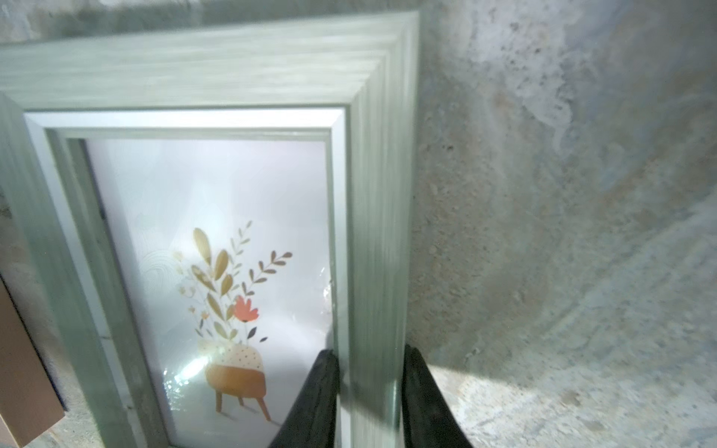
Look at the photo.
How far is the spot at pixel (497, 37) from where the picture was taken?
6.6 centimeters
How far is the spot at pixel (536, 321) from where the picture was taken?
8.6 centimeters
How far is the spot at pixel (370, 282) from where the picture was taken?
7.5 centimeters
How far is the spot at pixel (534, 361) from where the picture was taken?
9.1 centimeters
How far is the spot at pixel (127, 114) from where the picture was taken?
7.7 centimeters
